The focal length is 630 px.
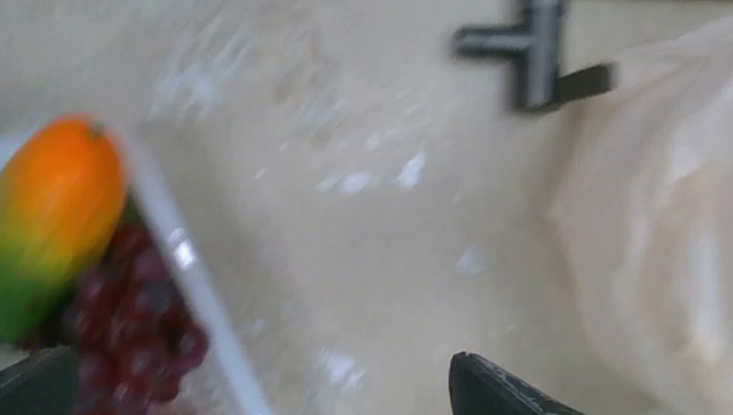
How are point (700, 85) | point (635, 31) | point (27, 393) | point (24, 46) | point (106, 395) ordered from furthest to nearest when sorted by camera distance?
1. point (635, 31)
2. point (24, 46)
3. point (700, 85)
4. point (106, 395)
5. point (27, 393)

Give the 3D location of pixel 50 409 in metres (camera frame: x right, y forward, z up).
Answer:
(-0.066, 0.122, -0.042)

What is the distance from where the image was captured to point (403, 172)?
414mm

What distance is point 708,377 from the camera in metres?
0.272

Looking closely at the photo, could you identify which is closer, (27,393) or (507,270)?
(27,393)

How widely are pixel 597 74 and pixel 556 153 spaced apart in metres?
0.079

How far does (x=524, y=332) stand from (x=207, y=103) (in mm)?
254

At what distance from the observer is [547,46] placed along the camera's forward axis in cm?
39.5

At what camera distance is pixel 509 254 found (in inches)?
16.58

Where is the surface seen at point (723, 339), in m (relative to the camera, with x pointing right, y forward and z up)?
(0.143, 0.266, -0.054)

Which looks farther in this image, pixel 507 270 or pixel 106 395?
pixel 507 270

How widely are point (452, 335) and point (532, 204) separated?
9.9 cm

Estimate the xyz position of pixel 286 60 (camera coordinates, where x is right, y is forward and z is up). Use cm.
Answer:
(-5.2, 40.6, 9.2)

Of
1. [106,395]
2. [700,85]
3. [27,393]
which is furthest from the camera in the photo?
[700,85]

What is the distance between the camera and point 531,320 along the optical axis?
42.3 centimetres

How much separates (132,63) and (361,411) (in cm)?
27.1

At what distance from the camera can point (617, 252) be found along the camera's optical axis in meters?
0.310

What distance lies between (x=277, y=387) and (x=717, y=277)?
10.22 inches

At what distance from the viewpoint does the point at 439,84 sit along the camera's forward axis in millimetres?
415

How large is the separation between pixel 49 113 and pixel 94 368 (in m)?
0.204

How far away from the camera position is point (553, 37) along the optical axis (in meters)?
0.396

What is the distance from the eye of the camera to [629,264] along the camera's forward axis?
0.301 m
